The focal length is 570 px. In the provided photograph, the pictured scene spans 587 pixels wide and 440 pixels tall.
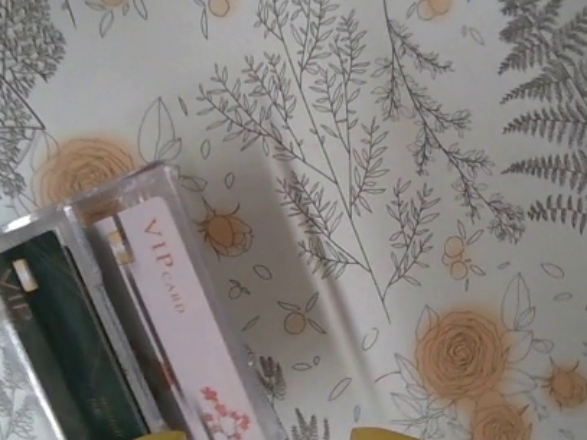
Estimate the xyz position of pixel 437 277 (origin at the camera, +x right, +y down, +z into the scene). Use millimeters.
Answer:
(63, 25, 248)

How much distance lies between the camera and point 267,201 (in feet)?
0.760

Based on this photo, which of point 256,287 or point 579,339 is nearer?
point 256,287

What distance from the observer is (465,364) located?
9.92 inches

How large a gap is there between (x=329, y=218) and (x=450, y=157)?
2.36 inches

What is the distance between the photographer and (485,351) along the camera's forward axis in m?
0.254

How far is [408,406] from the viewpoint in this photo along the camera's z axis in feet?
0.809

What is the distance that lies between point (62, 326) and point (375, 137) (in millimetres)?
144

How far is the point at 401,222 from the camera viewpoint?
24.4cm

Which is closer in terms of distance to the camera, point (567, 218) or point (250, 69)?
point (250, 69)

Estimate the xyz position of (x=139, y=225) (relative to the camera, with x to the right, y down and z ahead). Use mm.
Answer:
(-48, 2, 172)

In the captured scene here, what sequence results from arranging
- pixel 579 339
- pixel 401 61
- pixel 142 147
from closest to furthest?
pixel 142 147 → pixel 401 61 → pixel 579 339

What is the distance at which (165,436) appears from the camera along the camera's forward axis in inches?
3.33

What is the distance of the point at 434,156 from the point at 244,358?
0.424 ft

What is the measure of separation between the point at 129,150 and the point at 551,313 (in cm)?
19.9

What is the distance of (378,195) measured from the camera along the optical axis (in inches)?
9.52

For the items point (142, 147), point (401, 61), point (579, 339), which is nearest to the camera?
point (142, 147)

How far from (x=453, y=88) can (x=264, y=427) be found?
16.3 cm

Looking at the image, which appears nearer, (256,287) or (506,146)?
(256,287)

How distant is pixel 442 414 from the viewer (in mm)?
250

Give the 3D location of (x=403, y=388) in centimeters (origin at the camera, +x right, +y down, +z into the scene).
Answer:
(4.8, 7.4, 24.6)

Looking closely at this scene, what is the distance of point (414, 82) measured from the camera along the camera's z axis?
244 mm

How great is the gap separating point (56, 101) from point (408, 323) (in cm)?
17.1
